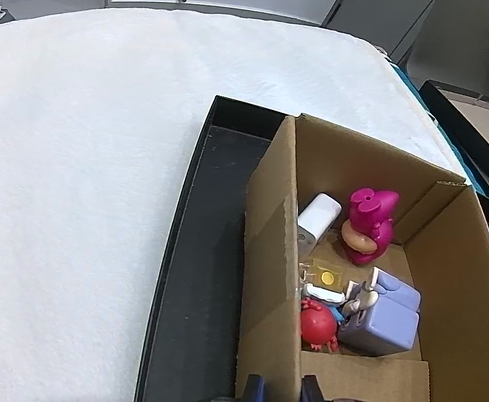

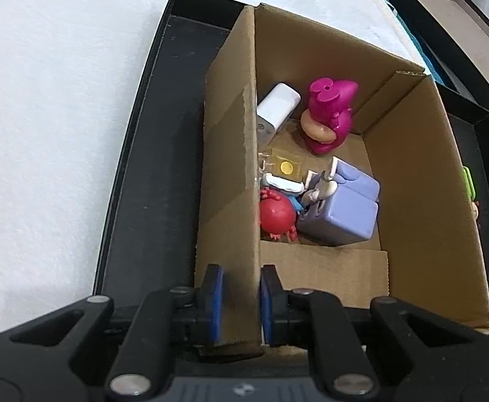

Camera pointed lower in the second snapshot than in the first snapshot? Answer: Yes.
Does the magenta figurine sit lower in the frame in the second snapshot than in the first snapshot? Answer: No.
